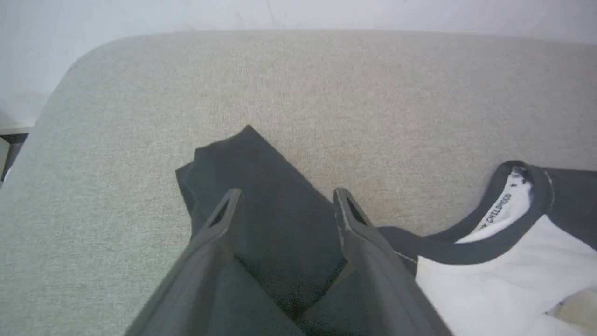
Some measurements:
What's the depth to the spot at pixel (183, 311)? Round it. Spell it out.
five centimetres
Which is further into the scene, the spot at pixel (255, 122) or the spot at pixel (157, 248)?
the spot at pixel (255, 122)
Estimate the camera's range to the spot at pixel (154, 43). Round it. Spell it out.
thirty-one centimetres
